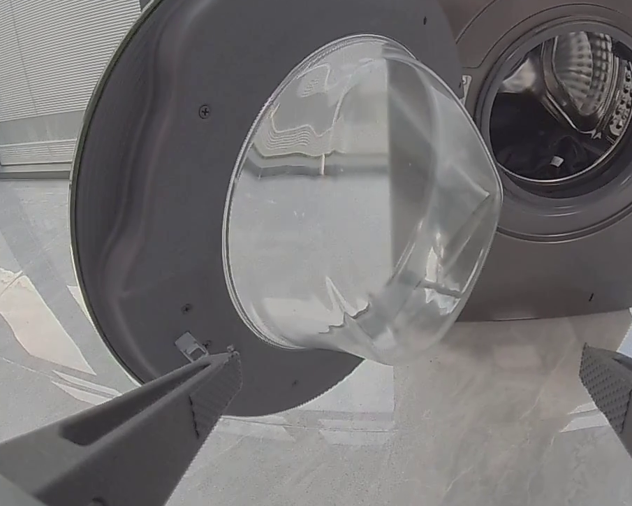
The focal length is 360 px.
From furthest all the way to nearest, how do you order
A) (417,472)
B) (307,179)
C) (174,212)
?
1. (417,472)
2. (307,179)
3. (174,212)

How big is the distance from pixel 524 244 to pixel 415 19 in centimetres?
47.0

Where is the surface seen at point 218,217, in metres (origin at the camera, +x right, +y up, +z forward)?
(-0.061, 0.020, 0.228)

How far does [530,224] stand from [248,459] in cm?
64.1

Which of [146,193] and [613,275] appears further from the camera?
[613,275]

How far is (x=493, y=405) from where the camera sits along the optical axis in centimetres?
60.8

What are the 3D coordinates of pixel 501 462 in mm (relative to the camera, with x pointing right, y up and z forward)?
(284, -364, 528)

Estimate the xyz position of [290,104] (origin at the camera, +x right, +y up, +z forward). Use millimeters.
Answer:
(-20, 96, 227)

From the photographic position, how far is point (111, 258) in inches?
7.85

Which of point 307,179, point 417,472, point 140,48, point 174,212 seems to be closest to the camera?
point 140,48

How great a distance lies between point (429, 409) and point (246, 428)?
0.330m

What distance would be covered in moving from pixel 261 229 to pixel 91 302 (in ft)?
0.377

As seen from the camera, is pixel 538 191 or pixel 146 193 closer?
pixel 146 193

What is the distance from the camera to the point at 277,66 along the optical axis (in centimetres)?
20.9

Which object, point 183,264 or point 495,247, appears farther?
point 495,247

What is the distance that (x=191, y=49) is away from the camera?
0.554 ft

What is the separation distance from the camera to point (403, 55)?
28.1 cm

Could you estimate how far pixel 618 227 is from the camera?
1.719ft

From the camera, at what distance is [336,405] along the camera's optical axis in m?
0.677

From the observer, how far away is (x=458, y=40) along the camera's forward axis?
39.8cm

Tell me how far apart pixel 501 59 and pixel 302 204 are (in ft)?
1.204

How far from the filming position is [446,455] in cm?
56.3

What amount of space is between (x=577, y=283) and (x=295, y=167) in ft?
2.218
